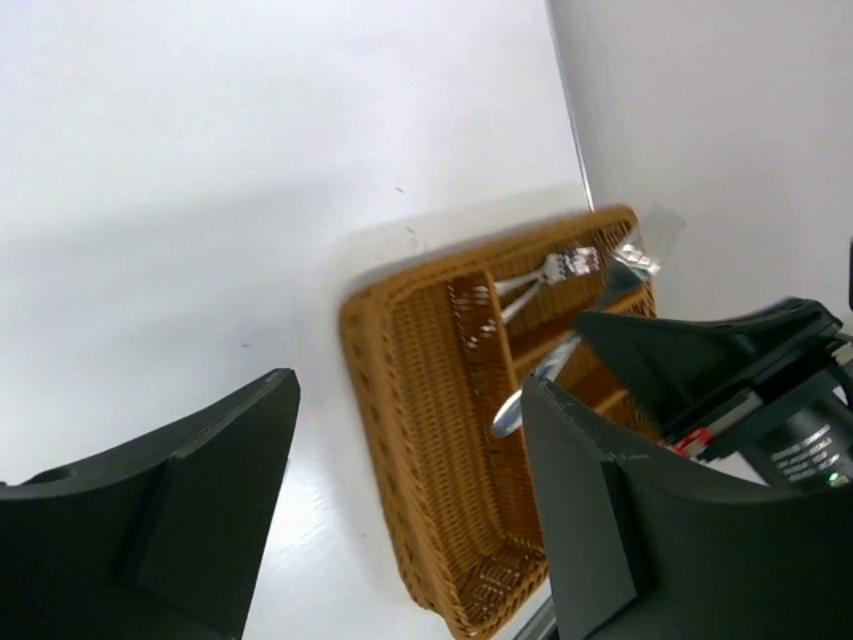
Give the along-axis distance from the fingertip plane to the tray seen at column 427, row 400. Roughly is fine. about 15 centimeters
